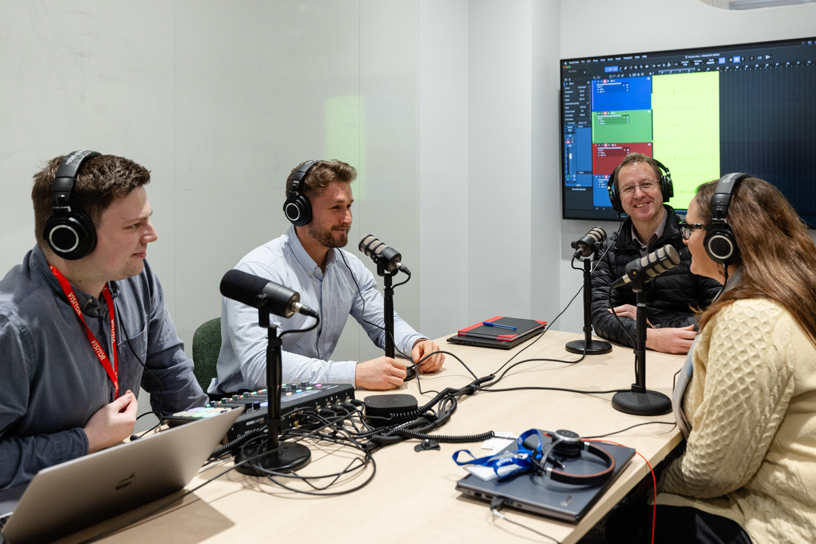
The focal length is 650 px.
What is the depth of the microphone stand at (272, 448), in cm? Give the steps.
Edge pixels: (266, 305), (240, 472)
Physical span parallel to the image plane ~ 35.2 cm
Apparent span = sqrt((266 - 240)**2 + (472 - 305)**2) = 169 px
Distance = focal length * physical span / apparent span = 650 * 35.2 / 169 = 135.4 cm
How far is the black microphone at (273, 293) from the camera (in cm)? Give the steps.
Edge pixels: (220, 281), (317, 313)
Physical span parallel to the image plane ~ 20.8 cm
Apparent span = sqrt((317 - 220)**2 + (313 - 281)**2) = 102 px
Distance = focal length * physical span / apparent span = 650 * 20.8 / 102 = 132.5 cm
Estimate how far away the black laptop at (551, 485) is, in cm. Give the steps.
Edge pixels: (456, 487), (635, 453)
Physical span parallel to the image plane ~ 33.5 cm
Apparent span = sqrt((635 - 456)**2 + (487 - 453)**2) = 182 px
Distance = focal length * physical span / apparent span = 650 * 33.5 / 182 = 119.6 cm
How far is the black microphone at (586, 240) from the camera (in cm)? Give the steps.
Edge pixels: (575, 253), (606, 233)
Physical span parallel to the image plane ~ 13.3 cm
Apparent span = sqrt((606 - 575)**2 + (253 - 233)**2) = 37 px
Distance = focal length * physical span / apparent span = 650 * 13.3 / 37 = 233.6 cm
